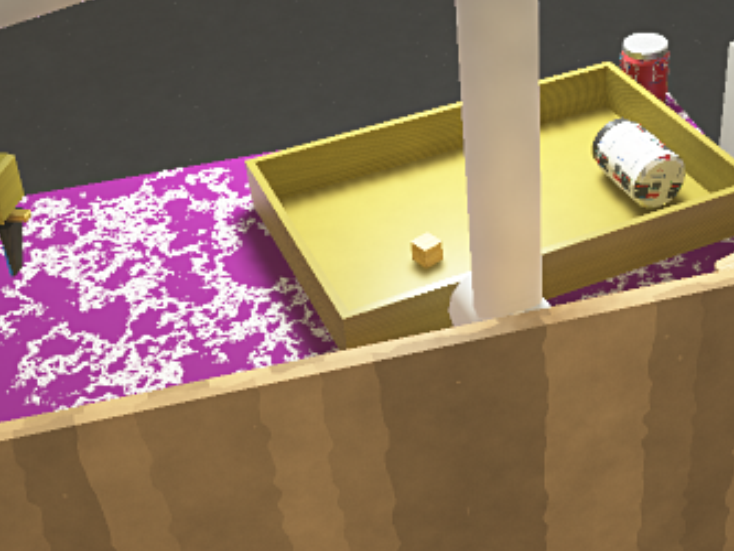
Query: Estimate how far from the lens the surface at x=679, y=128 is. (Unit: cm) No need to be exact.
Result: It's about 167 centimeters away.
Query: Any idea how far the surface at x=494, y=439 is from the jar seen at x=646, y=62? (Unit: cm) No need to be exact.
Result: About 98 centimeters, straight-line.
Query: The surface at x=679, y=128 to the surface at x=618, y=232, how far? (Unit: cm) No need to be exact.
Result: roughly 28 centimeters
